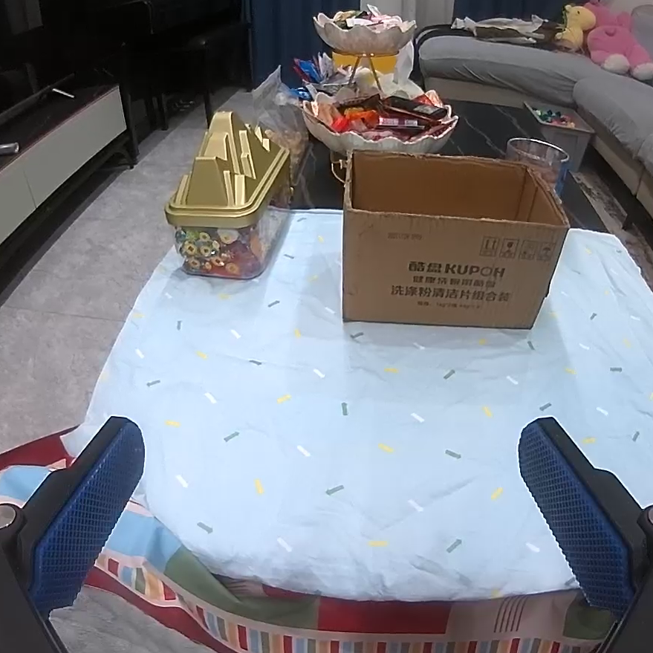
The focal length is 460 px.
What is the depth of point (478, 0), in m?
2.284
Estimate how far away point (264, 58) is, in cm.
259.9
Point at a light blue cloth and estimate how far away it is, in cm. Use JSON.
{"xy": [322, 455], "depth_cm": 39.7}
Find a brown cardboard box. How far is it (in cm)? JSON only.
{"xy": [446, 240], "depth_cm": 44.1}
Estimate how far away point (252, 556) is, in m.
0.321
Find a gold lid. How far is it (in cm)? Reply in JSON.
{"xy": [239, 166], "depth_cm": 55.2}
